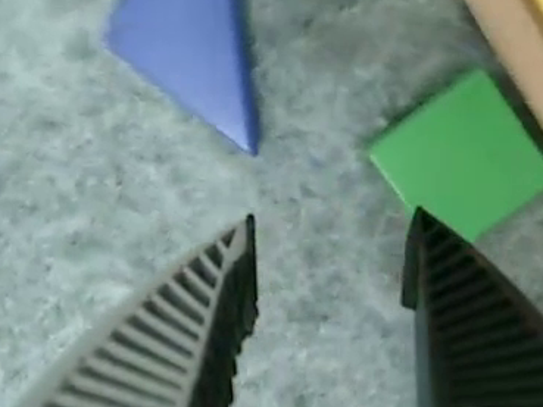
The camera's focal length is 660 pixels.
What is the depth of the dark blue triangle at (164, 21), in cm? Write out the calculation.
Real size ≈ 3.2 cm
Endpoints: (108, 28), (242, 12)
Apparent size = √((242 - 108)² + (28 - 12)²) = 135 px
Depth = focal length × real size / apparent size = 660 × 3.2 / 135 = 15.6 cm
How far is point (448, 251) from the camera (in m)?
0.12
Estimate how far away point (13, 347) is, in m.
0.19
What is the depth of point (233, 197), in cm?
17.9
